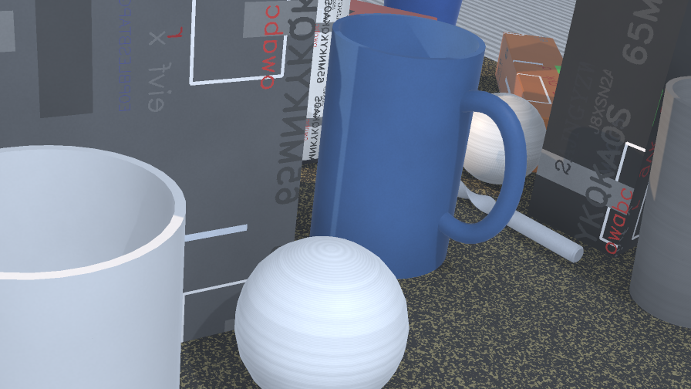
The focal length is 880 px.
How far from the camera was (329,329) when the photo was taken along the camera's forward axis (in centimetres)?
30.5

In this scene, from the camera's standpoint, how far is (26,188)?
0.877ft

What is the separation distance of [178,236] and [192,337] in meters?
0.150

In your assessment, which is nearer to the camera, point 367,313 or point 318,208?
point 367,313

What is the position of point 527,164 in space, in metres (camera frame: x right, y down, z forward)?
(0.109, -0.018, 0.527)

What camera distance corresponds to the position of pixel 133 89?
0.309 meters

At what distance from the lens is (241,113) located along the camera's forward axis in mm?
336

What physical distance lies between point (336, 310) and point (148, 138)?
0.093 m

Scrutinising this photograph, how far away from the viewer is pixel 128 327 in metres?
0.222

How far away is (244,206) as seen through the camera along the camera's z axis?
35.6 cm

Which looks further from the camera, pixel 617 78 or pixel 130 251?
pixel 617 78

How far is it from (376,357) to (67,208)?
0.388ft

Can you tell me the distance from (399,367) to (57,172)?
17.3 centimetres

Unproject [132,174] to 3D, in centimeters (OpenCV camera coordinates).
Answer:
(-6.4, -0.6, 26.3)

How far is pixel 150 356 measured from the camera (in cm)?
23.4

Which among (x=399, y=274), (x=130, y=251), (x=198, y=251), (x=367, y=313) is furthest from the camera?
(x=399, y=274)

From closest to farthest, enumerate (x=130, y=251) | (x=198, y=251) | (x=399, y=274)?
(x=130, y=251)
(x=198, y=251)
(x=399, y=274)

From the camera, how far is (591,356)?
1.300 ft

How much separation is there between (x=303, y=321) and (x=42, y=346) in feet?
0.366

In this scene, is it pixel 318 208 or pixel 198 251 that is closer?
pixel 198 251

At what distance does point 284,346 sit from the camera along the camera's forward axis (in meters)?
0.307

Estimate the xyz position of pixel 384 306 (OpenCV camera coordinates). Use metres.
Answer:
(0.014, 0.040, 0.316)

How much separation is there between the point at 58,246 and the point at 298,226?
0.676 feet
